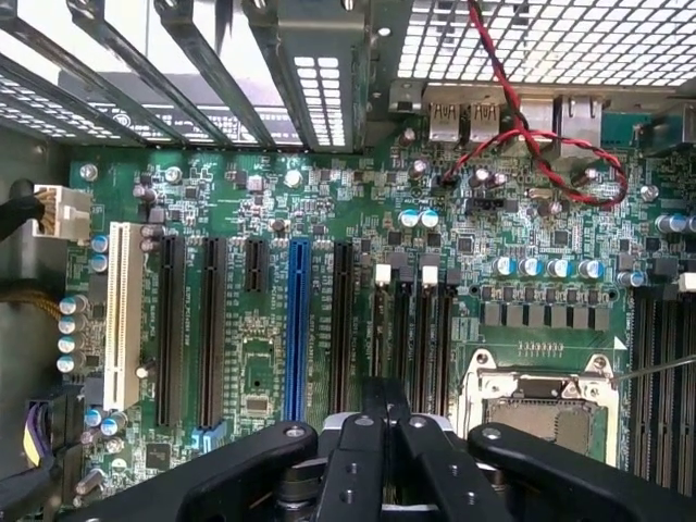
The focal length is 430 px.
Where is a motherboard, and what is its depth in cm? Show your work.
Position in the image: (250, 282)
Opposite edges: (66, 317), (633, 288)
Apparent size = √((633 − 66)² + (317 − 288)²) = 568 px
Actual size ≈ 27.2 cm
Distance from the camera = focal length × actual size ÷ apparent size = 430 × 27.2 ÷ 568 = 20.6 cm
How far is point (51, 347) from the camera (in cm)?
20.4
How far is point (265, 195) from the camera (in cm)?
20.7
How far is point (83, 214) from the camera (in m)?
0.20
